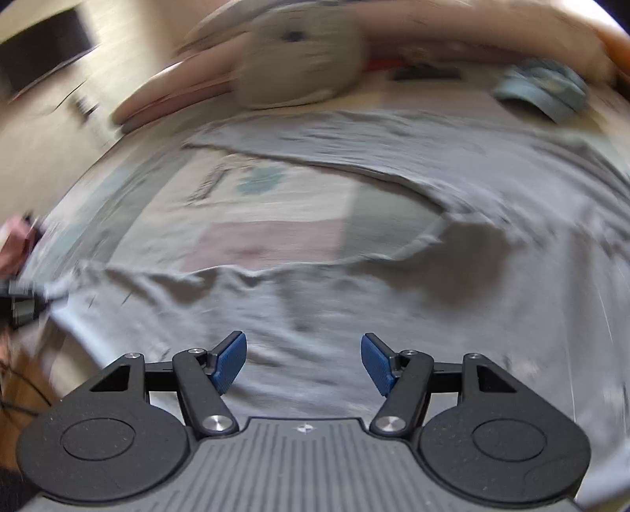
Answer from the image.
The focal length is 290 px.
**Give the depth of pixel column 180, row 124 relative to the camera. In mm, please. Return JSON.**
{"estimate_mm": 749}

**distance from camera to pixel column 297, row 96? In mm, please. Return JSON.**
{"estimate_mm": 519}

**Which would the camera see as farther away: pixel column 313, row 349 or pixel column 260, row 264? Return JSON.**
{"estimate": "pixel column 260, row 264"}

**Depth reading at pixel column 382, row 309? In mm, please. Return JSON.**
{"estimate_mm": 203}

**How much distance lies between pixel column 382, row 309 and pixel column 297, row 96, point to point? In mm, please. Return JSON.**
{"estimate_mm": 498}

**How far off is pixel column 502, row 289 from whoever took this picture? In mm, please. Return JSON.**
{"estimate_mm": 180}

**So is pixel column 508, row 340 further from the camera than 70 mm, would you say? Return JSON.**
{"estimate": true}

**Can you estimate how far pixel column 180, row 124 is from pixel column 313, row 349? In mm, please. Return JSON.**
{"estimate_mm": 832}

